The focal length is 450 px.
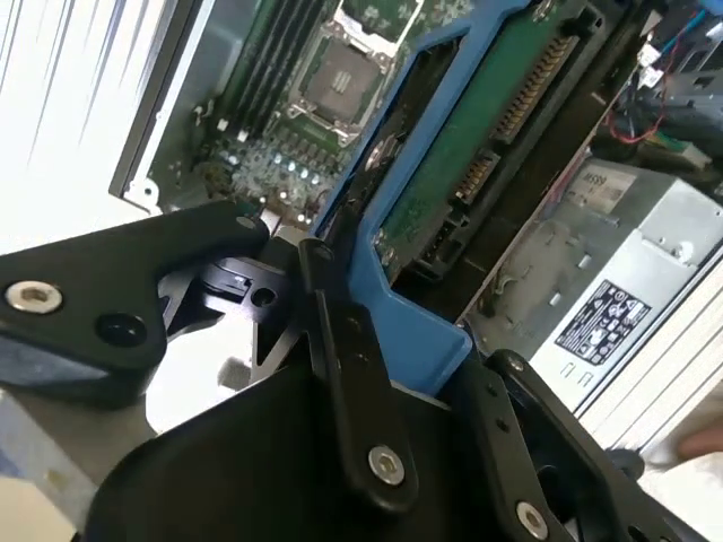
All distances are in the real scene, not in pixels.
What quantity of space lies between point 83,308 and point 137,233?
25mm

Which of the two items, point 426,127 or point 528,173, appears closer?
point 528,173

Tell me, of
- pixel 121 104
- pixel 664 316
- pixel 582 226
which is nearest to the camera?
pixel 121 104

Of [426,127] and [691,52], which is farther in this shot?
[691,52]

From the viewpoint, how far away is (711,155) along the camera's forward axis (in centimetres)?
37.0

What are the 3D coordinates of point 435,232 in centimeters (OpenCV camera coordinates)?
(2.0, -1.0, 11.7)

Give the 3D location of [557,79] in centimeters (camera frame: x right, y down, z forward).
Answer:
(4.8, -4.6, 10.7)

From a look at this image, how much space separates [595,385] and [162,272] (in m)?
0.390

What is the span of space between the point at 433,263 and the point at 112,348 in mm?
78

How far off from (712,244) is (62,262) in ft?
1.353

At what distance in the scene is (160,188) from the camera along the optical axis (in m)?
0.319

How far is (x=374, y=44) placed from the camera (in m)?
0.411

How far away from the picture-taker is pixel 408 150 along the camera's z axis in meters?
0.141

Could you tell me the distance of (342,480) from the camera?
0.061 m

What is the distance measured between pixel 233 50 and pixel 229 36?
2.8 centimetres

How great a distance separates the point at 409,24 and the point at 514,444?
41.5 cm

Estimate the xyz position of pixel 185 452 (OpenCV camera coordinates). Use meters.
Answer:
(-0.024, 0.025, 0.062)

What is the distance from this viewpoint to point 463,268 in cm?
11.8

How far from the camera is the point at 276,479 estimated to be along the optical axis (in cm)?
6.4

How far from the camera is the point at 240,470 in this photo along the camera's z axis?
0.063 m

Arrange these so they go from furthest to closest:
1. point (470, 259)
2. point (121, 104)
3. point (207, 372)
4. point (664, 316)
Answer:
point (207, 372), point (664, 316), point (121, 104), point (470, 259)

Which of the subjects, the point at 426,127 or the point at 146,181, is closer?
the point at 426,127

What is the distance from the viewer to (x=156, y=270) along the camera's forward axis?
0.083 meters
